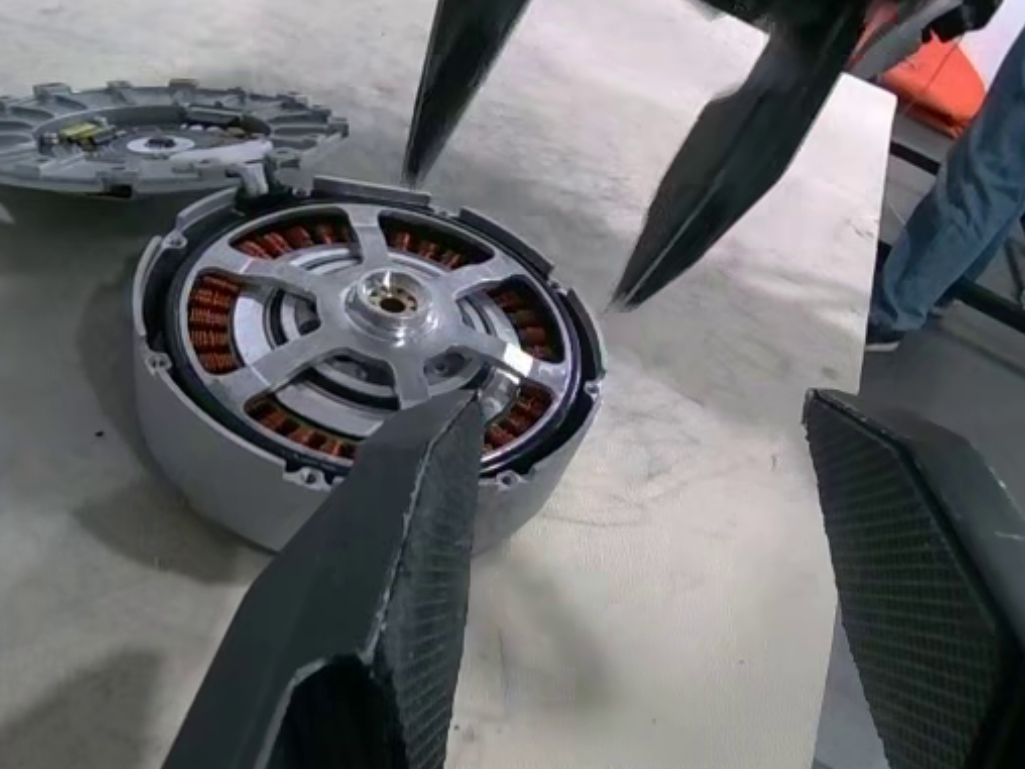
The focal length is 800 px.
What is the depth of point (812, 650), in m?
0.180
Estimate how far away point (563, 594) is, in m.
0.167
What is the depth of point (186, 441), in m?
0.136
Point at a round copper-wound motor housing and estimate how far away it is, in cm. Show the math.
Location: (313, 313)
Opposite edges: (135, 361), (601, 366)
Size in the image = √((601 - 135)² + (366 - 361)²) = 466 px
Real size ≈ 9.3 cm
Distance = focal length · real size / size in the image = 800 · 9.3 / 466 = 16.0 cm
